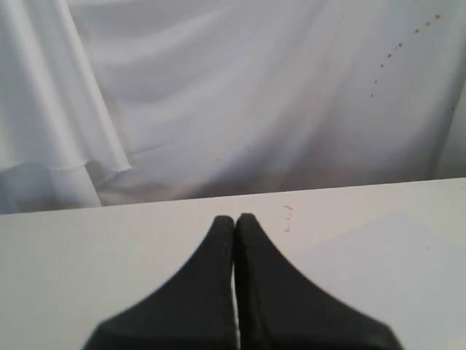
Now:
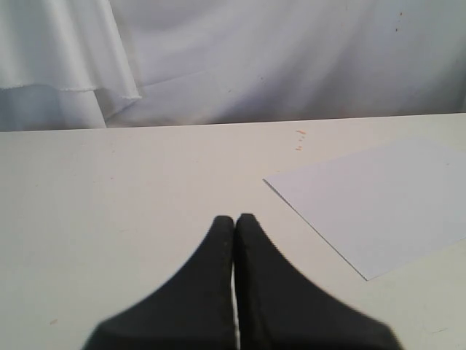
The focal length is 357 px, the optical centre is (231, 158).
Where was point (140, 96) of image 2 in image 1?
[130, 166]
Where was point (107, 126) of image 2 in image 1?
[99, 198]
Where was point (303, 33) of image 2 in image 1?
[285, 106]
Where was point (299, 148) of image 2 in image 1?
[285, 230]
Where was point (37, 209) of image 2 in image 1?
[36, 318]
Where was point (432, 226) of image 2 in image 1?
[410, 332]
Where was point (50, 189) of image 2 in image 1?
[47, 292]
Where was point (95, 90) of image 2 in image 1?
[86, 165]
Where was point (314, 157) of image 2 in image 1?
[300, 243]
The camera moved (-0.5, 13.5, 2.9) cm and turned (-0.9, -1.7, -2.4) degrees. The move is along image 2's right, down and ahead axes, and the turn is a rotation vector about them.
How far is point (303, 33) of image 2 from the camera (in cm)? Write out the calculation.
Match in image 1: (285, 106)
Lens distortion: small
With the camera's turn undone = (285, 106) rotated by (0.9, 1.7, 2.4) degrees = (298, 103)
Parallax in y = 103 - 33 = 70 px
Pixels from centre = 103 - 158 = -55 px
Depth = (focal length × move down - pixels from centre × move ahead) / parallax = (357 × 13.5 - (-55) × 2.9) / 70 = (4819.5 - (-159.5)) / 70 = 4979 / 70 = 71.1 cm
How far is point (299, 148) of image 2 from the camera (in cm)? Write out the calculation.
Match in image 1: (285, 230)
Lens distortion: small
With the camera's turn undone = (285, 230) rotated by (0.9, 1.7, 2.4) degrees = (293, 227)
Parallax in y = 227 - 148 = 79 px
Pixels from centre = 227 - 158 = 69 px
Depth = (focal length × move down - pixels from centre × move ahead) / parallax = (357 × 13.5 - 69 × 2.9) / 79 = (4819.5 - 200.1) / 79 = 4619.4 / 79 = 58.5 cm
